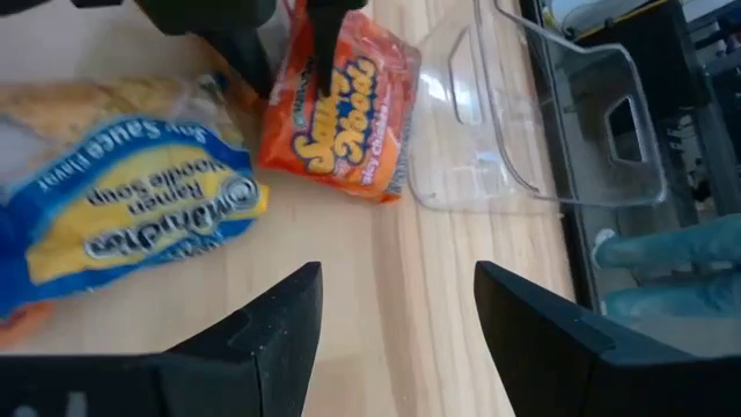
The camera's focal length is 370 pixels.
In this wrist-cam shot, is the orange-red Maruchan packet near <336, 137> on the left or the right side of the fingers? left
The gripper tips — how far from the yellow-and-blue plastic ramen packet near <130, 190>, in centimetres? 14.3
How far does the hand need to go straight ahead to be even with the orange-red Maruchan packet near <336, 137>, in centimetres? 16.3
